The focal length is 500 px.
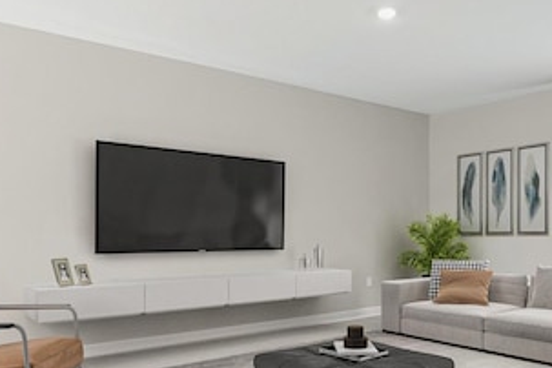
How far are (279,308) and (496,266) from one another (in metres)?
2.76

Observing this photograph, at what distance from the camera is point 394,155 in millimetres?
6527

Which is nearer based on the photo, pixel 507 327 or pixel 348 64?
pixel 507 327

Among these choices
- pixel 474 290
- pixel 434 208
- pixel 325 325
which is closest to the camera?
pixel 474 290

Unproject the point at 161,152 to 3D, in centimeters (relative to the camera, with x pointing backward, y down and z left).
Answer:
(-473, -26, 101)

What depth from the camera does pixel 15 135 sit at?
4.20 meters

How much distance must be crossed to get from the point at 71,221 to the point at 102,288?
71cm

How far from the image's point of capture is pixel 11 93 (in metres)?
4.23

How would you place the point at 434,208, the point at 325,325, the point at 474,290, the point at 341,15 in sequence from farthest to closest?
1. the point at 434,208
2. the point at 325,325
3. the point at 474,290
4. the point at 341,15

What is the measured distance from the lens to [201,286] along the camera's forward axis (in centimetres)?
442

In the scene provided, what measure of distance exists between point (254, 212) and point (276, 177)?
1.50 ft

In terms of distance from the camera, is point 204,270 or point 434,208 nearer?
point 204,270

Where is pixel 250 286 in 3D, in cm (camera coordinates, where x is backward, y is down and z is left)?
(-470, 99, 22)

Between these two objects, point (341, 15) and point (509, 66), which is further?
point (509, 66)

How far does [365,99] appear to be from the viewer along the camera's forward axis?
20.6 feet

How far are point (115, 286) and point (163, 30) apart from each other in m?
2.09

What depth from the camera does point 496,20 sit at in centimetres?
393

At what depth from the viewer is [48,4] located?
155 inches

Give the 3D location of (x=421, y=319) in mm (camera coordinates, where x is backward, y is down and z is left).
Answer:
(-4707, 1339, -1441)

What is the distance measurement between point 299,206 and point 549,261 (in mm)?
2896

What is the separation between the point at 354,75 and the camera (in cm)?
537

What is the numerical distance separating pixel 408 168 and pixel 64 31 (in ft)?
13.9

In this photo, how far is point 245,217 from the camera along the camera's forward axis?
16.9 feet
